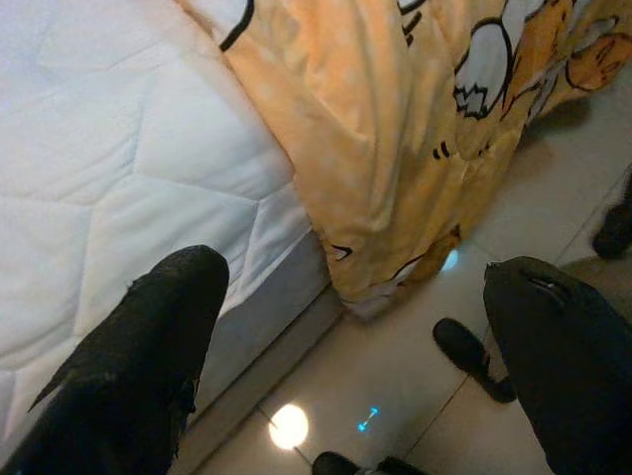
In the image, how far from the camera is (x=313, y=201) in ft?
1.09

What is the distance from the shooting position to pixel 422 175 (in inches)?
17.56

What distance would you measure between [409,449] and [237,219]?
60.9 cm

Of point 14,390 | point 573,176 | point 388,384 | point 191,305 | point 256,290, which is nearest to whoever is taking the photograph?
point 191,305

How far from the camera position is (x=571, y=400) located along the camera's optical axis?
68 mm

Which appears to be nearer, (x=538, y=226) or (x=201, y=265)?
(x=201, y=265)

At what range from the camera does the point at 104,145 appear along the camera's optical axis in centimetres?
28.2

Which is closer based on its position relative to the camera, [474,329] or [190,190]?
[190,190]

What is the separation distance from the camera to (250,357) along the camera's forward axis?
0.49 meters

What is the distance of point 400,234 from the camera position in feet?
1.62

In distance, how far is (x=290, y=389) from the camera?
76.6 cm

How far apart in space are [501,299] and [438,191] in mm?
428

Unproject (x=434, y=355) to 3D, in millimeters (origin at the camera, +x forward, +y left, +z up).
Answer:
(781, -225, -224)

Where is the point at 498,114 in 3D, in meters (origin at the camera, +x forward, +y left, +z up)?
(0.491, -0.218, 0.147)

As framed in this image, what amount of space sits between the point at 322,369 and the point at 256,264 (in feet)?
1.65

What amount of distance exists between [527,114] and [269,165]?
0.44 m

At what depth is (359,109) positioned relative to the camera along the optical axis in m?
0.32

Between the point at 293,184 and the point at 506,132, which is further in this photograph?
the point at 506,132

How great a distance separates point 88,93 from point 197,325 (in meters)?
0.28

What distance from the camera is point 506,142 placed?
588mm

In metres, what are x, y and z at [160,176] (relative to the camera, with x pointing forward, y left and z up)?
(0.282, 0.105, 0.041)

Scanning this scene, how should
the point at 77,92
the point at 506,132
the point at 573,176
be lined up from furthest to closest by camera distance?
the point at 573,176 → the point at 506,132 → the point at 77,92

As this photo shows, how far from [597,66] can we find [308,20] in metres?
0.69
